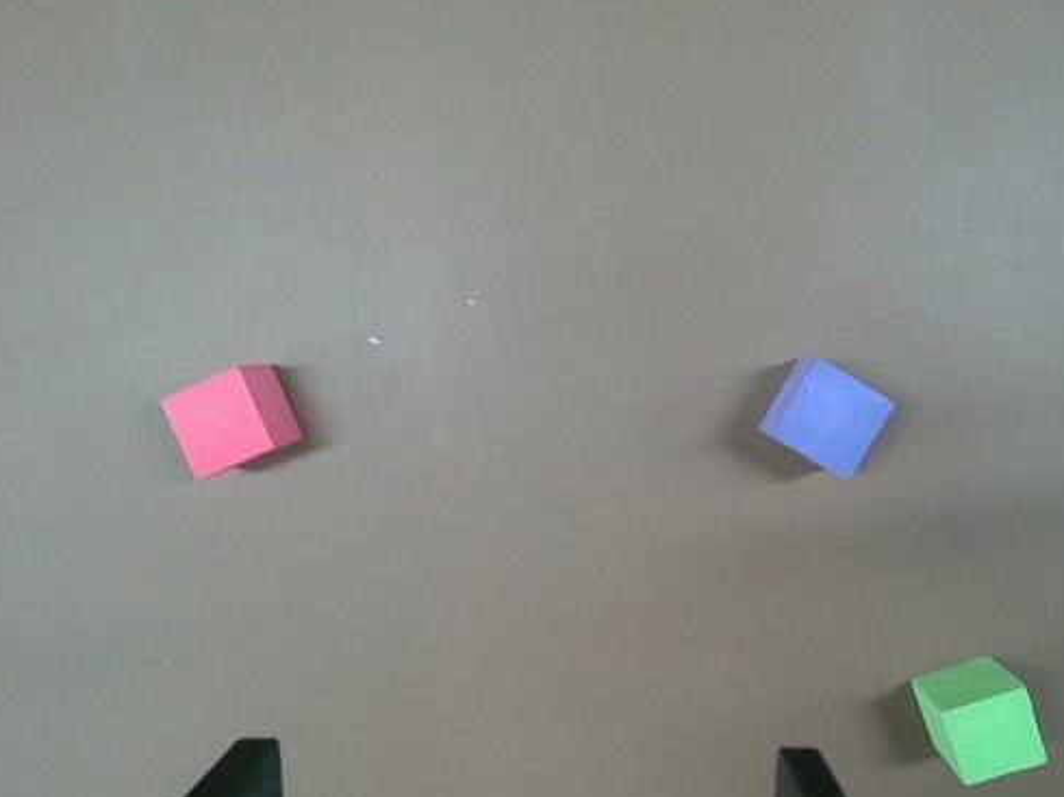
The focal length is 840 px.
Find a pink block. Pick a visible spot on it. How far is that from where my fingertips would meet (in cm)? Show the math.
Where the fingertips would meet: at (529, 790), depth ≈ 16.4 cm
Pink block: at (235, 418), depth ≈ 56.1 cm
Forward = object depth - fingertip depth = 56.1 - 16.4 = 39.7 cm
Right of the fingertips ≈ -22.1 cm
Down from the fingertips ≈ -9.8 cm
Straight-line distance = sqrt(forward^2 + right^2 + down^2) = sqrt(39.7^2 + (-22.1)^2 + (-9.8)^2) = 46.5 cm
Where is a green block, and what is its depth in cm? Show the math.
Pixel: (978, 711)
Opposite edges: (962, 665), (998, 777)
Size in pixels = sqrt((998 - 962)^2 + (777 - 665)^2) = 118 px
True size ≈ 8.0 cm
Distance = focal length * true size / size in pixels = 840 * 8.0 / 118 = 56.9 cm
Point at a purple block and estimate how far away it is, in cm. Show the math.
Pixel: (828, 418)
Opposite edges: (782, 389), (872, 442)
Size in pixels = sqrt((872 - 782)^2 + (442 - 389)^2) = 104 px
True size ≈ 6.9 cm
Distance = focal length * true size / size in pixels = 840 * 6.9 / 104 = 55.7 cm
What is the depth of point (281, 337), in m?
0.613
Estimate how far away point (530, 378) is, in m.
0.614
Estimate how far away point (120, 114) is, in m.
0.592
